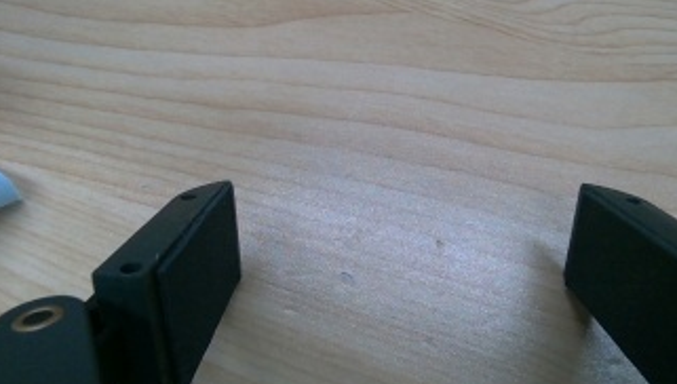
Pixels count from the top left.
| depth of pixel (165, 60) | 13.5 cm |
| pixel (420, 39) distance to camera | 13.5 cm |
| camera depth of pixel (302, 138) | 12.0 cm |
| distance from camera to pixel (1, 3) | 15.1 cm |
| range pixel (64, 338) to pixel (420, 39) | 11.6 cm |
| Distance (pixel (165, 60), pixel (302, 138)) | 5.0 cm |
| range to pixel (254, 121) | 12.4 cm |
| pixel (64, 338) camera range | 5.5 cm |
